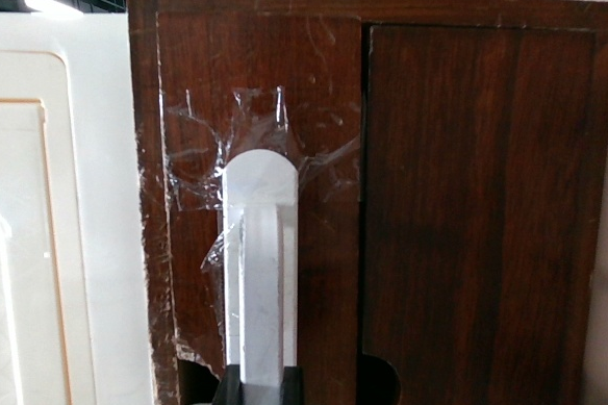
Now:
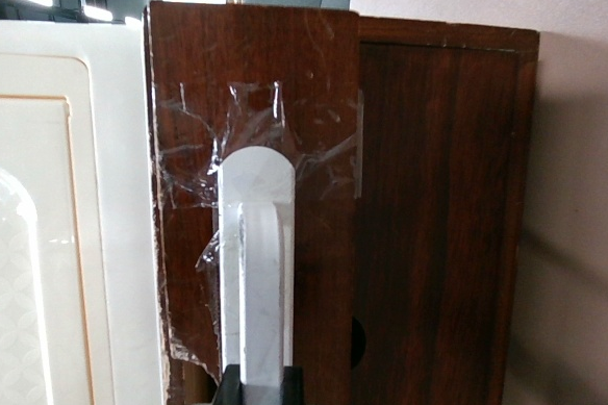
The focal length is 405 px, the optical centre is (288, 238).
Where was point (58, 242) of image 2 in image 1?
[34, 270]
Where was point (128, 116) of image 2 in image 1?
[113, 121]
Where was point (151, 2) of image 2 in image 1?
moved
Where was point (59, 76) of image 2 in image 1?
[33, 75]
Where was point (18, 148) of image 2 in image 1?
out of view
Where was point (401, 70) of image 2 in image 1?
[444, 58]
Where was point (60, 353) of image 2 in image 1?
[38, 399]
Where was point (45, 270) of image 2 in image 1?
[19, 302]
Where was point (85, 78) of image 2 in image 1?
[63, 77]
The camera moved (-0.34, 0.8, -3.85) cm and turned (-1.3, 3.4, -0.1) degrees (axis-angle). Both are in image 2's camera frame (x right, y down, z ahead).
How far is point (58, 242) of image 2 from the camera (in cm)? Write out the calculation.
In image 1: (34, 270)
Lens distortion: small
Without the rotation = (34, 270) rotated by (1.3, -3.4, 0.1) degrees = (0, 261)
Disparity in x = 0 − 58 = -58 px
Pixels from centre = 0 − 288 = -288 px
Depth = (focal length × move right − pixels from centre × move ahead) / disparity = (405 × (-0.34) − (-288) × (-3.85)) / (-58) = (-137.7 − 1108.8) / (-58) = -1246.5 / (-58) = 21.5 cm
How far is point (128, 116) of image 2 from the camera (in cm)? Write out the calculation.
In image 1: (113, 121)
Lens distortion: small
Without the rotation = (113, 121) rotated by (1.3, -3.4, 0.1) degrees = (83, 107)
Disparity in x = 83 − 128 = -45 px
Pixels from centre = 83 − 288 = -205 px
Depth = (focal length × move right − pixels from centre × move ahead) / disparity = (405 × (-0.34) − (-205) × (-3.85)) / (-45) = (-137.7 − 789.25) / (-45) = -926.95 / (-45) = 20.6 cm
